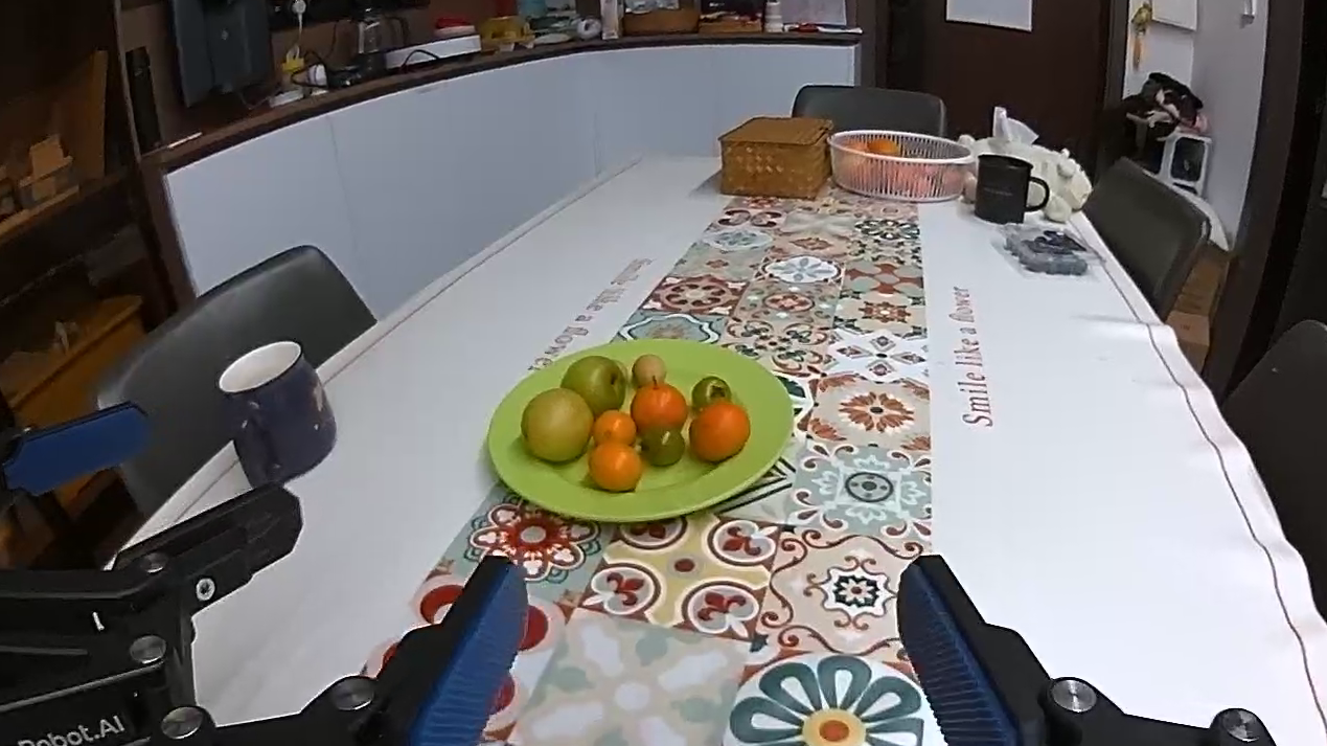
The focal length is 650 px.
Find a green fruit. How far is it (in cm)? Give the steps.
Location: (554, 421)
Endpoints: (550, 460), (563, 388)
Apparent span = √((563 - 550)² + (460 - 388)²) = 73 px
Physical span ≈ 5.0 cm
Distance from the camera = focal length × physical span / apparent span = 650 × 5.0 / 73 = 44.5 cm
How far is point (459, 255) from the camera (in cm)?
152.5
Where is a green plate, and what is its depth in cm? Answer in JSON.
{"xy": [682, 488], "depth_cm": 40.4}
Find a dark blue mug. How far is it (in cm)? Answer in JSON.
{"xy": [281, 416], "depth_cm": 41.2}
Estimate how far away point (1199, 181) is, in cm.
161.6
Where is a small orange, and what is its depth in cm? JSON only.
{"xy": [723, 426], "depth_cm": 41.9}
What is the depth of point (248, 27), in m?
1.035
